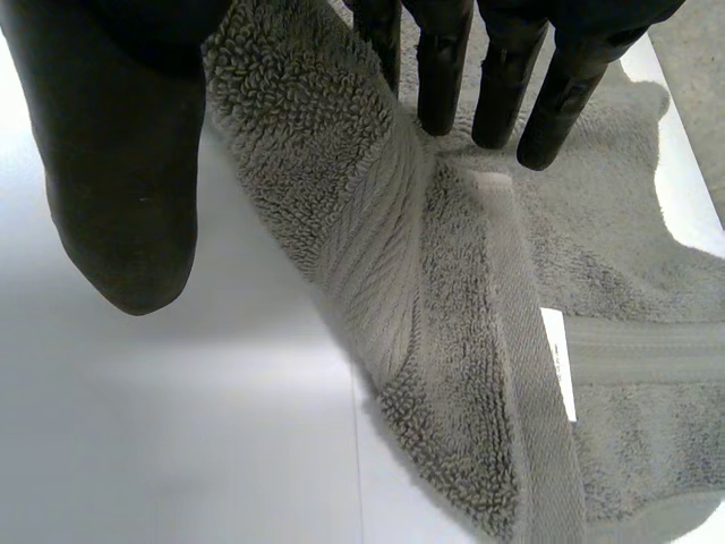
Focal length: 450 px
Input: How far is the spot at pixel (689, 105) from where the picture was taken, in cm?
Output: 56.2 cm
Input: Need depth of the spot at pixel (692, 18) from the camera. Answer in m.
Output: 0.575 m
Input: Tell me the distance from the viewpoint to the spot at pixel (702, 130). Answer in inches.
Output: 21.5 in
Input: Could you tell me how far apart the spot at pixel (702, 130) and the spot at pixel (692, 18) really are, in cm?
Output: 15.7 cm
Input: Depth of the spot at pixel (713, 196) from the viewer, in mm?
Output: 527 mm
